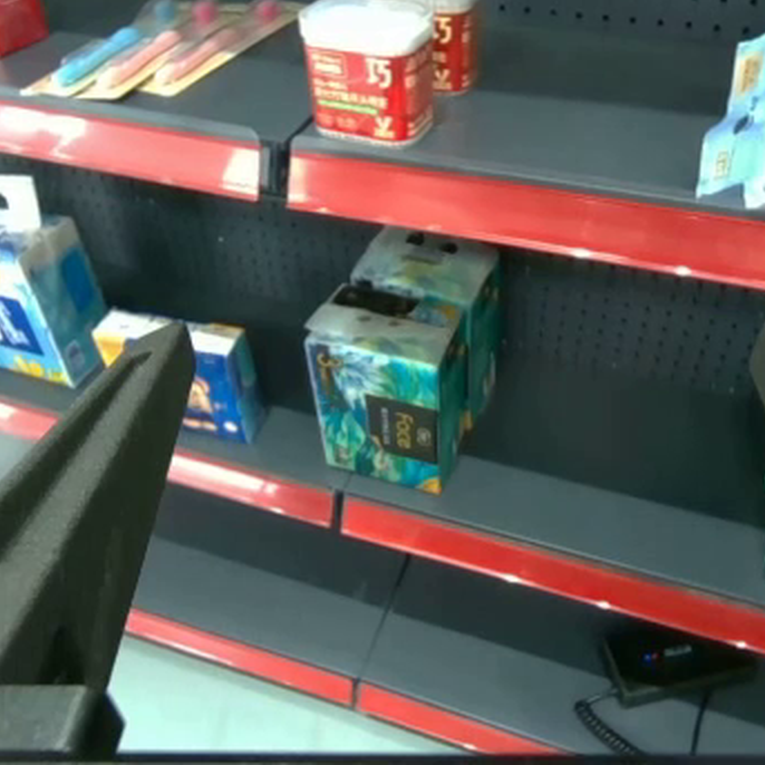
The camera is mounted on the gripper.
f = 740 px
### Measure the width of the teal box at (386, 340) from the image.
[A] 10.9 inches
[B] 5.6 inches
[B]

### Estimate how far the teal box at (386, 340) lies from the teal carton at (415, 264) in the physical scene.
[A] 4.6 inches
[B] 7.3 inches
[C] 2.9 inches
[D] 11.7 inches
[A]

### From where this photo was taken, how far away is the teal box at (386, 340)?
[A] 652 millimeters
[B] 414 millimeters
[A]

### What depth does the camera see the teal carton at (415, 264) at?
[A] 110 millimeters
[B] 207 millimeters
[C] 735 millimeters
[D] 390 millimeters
[C]

